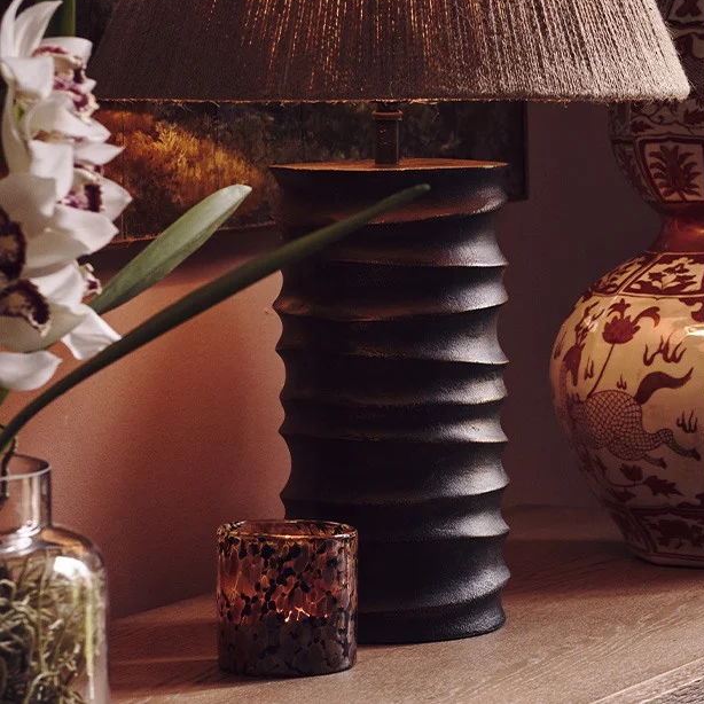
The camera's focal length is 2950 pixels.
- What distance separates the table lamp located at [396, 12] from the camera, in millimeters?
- Approximately 1774 mm.
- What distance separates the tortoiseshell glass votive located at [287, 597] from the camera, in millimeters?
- Approximately 1856 mm.
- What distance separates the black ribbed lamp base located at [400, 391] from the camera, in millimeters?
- Approximately 1905 mm.
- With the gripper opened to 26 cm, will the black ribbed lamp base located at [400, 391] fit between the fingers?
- Yep
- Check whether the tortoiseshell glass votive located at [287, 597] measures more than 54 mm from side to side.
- Yep
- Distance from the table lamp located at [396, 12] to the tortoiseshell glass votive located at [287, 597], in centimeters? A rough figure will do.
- Straight line: 38 cm.
